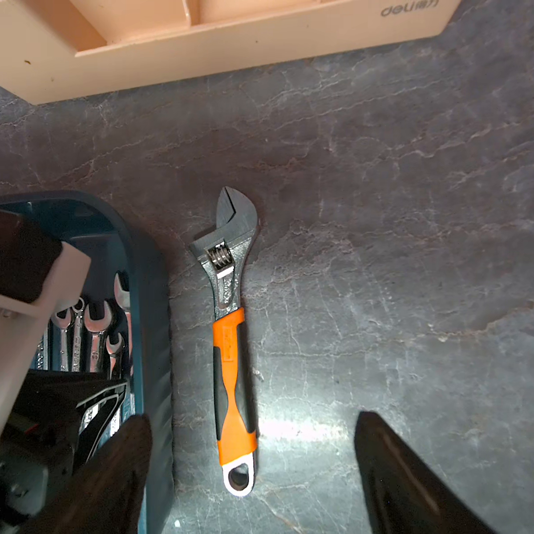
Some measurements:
Question: find the forward offset of the orange adjustable wrench seen at 228,351 from the fingertips along the tool axis
Answer: Approximately 10.0cm.

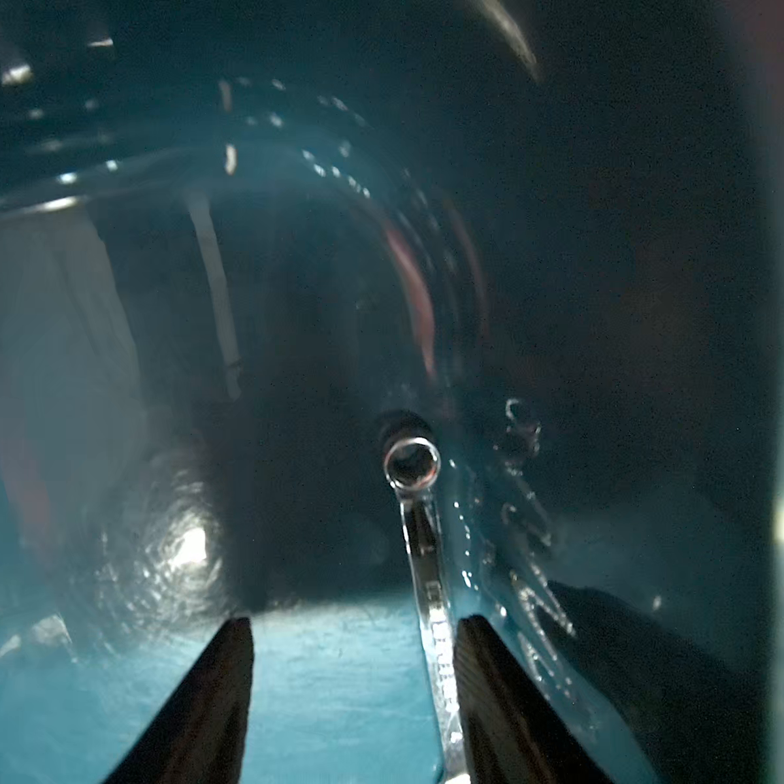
Question: find the forward offset of the thin silver wrench seen at 413,464 from the fingertips along the tool axis
Answer: Approximately 2.1cm.

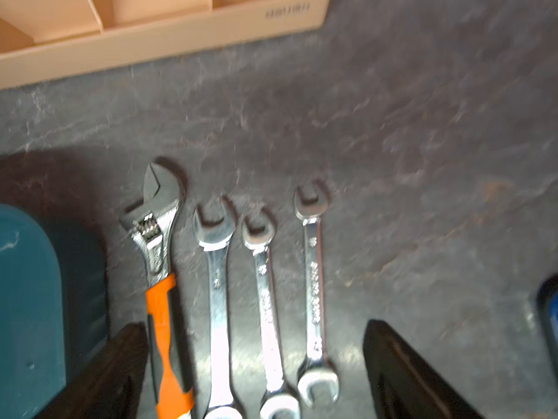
Question: find the forward offset of the adjustable wrench seen at 161,301 from the fingertips along the tool axis
Answer: Approximately 9.3cm.

